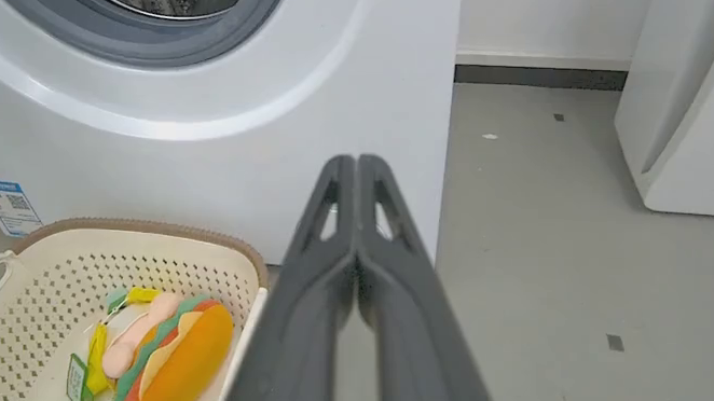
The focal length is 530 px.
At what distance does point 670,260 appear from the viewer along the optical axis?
721mm

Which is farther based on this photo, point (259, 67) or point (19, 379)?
point (19, 379)

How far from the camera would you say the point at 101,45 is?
1.685 ft

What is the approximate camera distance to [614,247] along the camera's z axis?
74.1 cm

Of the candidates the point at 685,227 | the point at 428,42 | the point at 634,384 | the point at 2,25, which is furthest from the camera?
the point at 685,227

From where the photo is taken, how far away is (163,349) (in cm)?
53.5

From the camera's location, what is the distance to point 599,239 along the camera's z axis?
2.463 ft

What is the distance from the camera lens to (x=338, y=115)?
50.7 centimetres

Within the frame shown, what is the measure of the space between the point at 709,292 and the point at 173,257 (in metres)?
0.652

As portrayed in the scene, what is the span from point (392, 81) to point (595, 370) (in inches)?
15.96

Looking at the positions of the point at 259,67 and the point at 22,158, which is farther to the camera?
the point at 22,158

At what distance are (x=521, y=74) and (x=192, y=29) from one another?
2.296 feet

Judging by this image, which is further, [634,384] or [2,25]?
[634,384]

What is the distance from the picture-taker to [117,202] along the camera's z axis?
2.132ft

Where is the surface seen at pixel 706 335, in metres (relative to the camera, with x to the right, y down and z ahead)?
(0.406, 0.156, 0.640)

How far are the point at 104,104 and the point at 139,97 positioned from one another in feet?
0.153

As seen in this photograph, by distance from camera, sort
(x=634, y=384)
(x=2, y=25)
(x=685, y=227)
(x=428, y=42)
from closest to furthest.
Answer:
(x=428, y=42)
(x=2, y=25)
(x=634, y=384)
(x=685, y=227)

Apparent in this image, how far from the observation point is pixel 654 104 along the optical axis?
72.5 cm

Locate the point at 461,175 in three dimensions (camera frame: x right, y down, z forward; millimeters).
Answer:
(165, -42, 857)

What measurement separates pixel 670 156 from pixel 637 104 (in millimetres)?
125

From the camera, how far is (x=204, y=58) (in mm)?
507

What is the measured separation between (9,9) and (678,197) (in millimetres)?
843

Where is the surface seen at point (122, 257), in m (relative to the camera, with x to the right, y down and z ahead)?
(-0.270, 0.064, 0.614)
